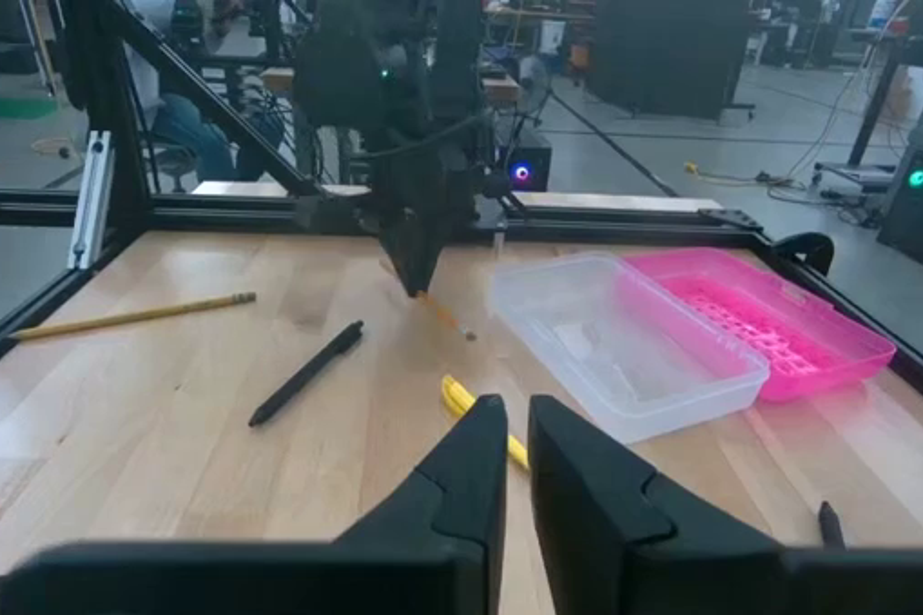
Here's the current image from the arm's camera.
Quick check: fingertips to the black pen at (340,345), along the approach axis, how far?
33.2cm
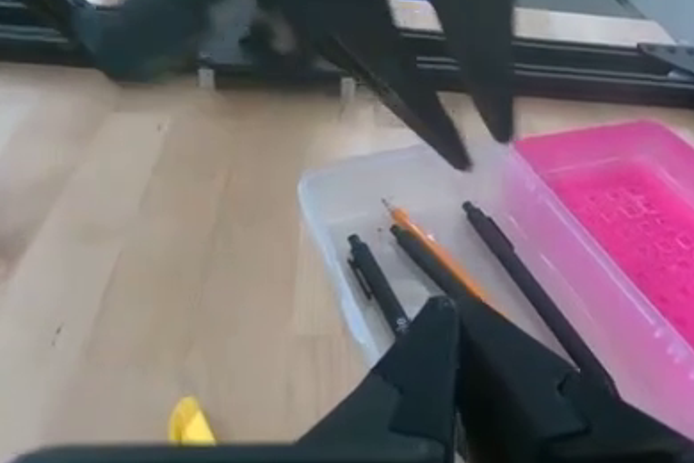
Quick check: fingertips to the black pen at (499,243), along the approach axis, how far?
21.4cm
